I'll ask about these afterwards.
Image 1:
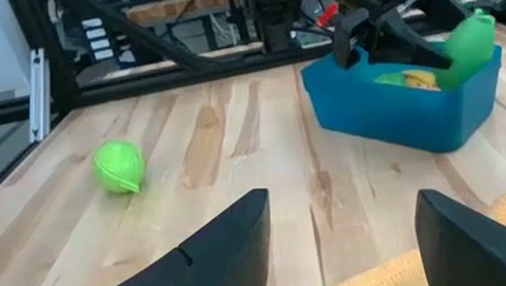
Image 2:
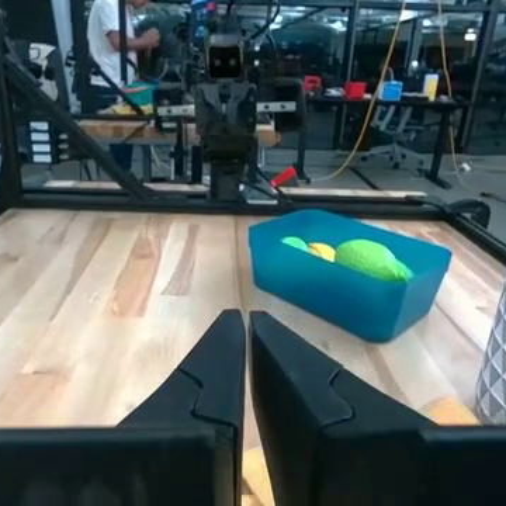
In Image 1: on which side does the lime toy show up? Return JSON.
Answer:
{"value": "left"}
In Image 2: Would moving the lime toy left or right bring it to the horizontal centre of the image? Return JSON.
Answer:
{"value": "left"}
